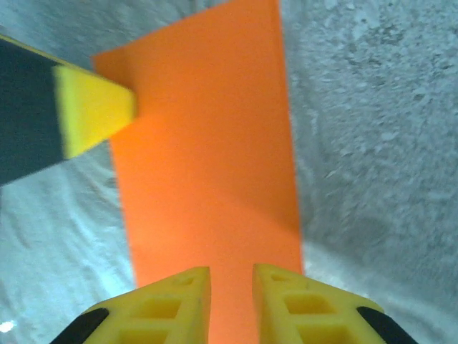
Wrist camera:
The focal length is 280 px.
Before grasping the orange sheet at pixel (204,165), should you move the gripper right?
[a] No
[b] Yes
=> a
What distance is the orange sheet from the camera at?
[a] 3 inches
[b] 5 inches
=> b
